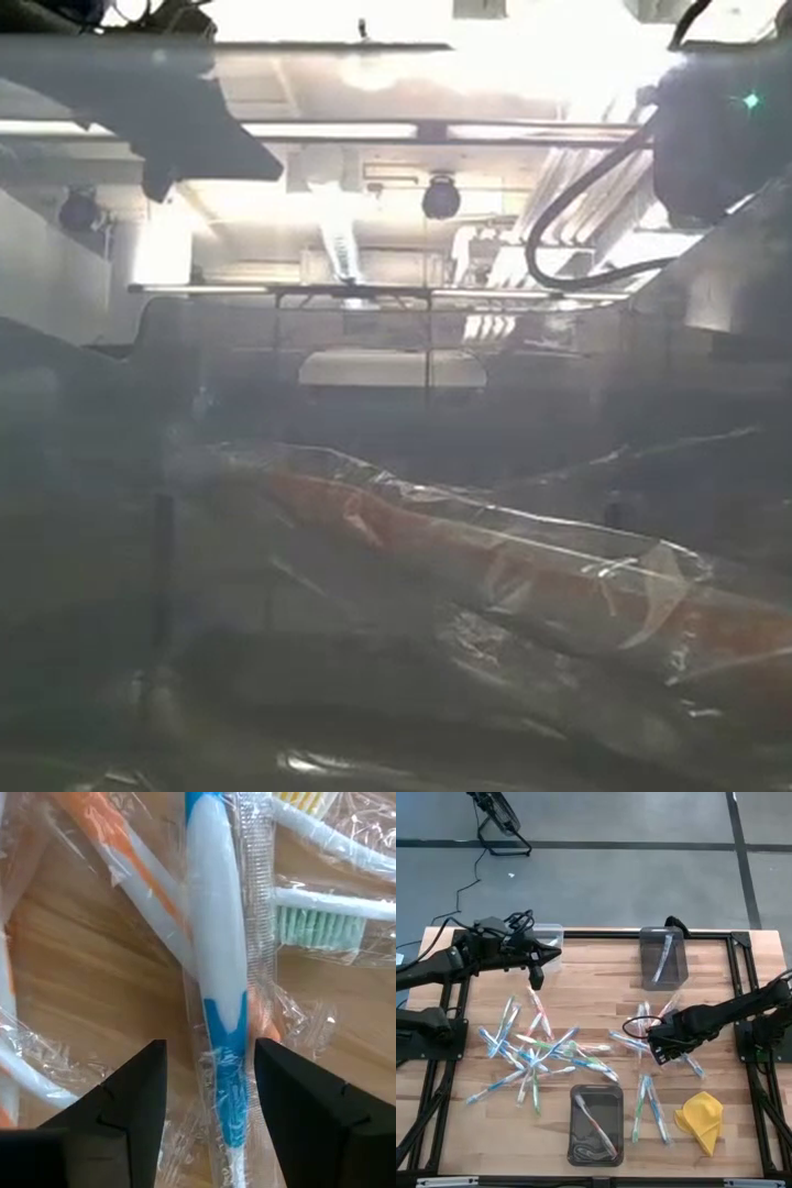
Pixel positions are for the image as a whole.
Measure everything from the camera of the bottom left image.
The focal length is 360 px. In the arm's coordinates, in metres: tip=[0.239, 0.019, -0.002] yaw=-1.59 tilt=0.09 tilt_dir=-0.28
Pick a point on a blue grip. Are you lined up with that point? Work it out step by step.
Blue grip: pixel (216, 980)
Where the gripper would land: (216, 1049)
Error right in the image ≈ -0.001 m
Error up in the image ≈ 0.023 m
Image right, in the arm's axes = (cos(yaw), sin(yaw)) = (cos(-1.59), sin(-1.59)) = (-0.019, -1.000)
Image up, in the arm's axes = (-sin(yaw), cos(yaw)) = (1.000, -0.019)
Move = error right · image right + error up · image up = -0.001 · (-0.019, -1.000) + 0.023 · (1.000, -0.019) = (0.023, 0.001) m
Goal = tip + move = (0.239, 0.019) + (0.023, 0.001) = (0.262, 0.020) m
Length of the move = √(0.023² + 0.001²) = 0.023 m
Lined up (within 0.02 m)? 0.023 ≥ 0.02, so no
